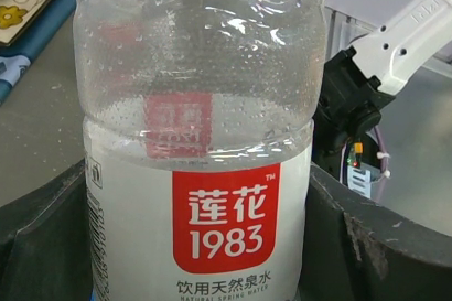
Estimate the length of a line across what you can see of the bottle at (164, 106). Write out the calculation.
Physical size: about 5.7 cm
Endpoints: (83, 106), (315, 106)
Apparent size = 315 - 83 = 232 px
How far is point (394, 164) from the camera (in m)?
0.619
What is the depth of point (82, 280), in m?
0.117
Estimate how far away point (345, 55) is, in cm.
49.9
